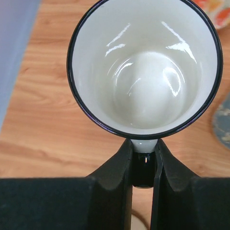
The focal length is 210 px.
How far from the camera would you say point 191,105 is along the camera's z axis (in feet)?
0.375

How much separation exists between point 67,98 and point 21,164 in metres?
0.156

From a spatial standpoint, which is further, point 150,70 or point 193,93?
point 150,70

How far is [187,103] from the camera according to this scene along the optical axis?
0.412ft

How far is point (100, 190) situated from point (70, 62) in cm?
9.3

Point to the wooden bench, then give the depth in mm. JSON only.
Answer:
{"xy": [46, 125], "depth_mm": 444}

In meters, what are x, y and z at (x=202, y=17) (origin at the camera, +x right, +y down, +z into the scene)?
(0.047, -0.053, 0.106)

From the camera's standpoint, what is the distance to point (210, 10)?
0.987ft

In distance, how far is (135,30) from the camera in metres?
0.131

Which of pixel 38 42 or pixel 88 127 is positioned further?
pixel 38 42

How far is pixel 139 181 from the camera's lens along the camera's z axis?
0.389 feet

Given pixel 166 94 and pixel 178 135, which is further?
pixel 178 135

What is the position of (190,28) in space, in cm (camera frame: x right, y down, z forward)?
(4.3, -5.0, 11.4)

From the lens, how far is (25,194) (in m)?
0.035

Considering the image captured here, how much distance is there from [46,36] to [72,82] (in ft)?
1.441

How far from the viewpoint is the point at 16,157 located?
44.4cm

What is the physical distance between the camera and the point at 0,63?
0.508 metres

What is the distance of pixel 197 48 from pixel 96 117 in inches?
2.76
